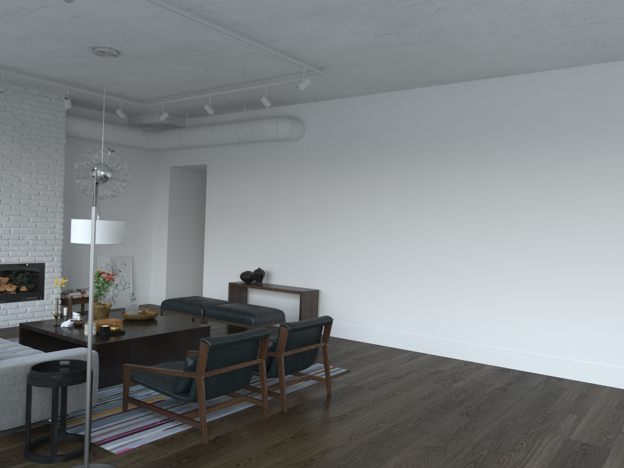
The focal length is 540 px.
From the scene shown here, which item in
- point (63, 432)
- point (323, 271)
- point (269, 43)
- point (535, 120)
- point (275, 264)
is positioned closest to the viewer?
point (63, 432)

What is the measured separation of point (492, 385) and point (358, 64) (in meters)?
3.55

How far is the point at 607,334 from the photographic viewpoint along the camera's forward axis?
212 inches

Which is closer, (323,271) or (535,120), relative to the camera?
(535,120)

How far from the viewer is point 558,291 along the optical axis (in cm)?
565

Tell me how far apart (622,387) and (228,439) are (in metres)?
3.94

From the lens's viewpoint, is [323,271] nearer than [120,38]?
No

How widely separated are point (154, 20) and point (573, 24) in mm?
3547

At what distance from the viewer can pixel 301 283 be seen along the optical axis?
7.66 m

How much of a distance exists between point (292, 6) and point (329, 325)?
2.68 m

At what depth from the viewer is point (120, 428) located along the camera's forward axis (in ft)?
12.4

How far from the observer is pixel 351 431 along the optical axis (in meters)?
3.92

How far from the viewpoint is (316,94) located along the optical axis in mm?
7113

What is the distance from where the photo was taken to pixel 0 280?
706 centimetres

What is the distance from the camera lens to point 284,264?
309 inches

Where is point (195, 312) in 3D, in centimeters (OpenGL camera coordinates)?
(-146, -98, -675)

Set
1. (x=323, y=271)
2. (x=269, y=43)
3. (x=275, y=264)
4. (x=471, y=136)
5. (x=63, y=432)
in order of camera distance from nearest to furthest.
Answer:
(x=63, y=432) → (x=269, y=43) → (x=471, y=136) → (x=323, y=271) → (x=275, y=264)

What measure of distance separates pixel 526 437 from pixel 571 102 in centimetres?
349

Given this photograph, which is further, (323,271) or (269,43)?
(323,271)

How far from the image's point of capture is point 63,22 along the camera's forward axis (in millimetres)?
4855

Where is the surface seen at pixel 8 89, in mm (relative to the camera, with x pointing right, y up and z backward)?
(-3952, 1875, -7031)

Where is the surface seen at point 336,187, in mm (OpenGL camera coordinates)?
(326, 624, -7329)

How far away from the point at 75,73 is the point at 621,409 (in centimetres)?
677
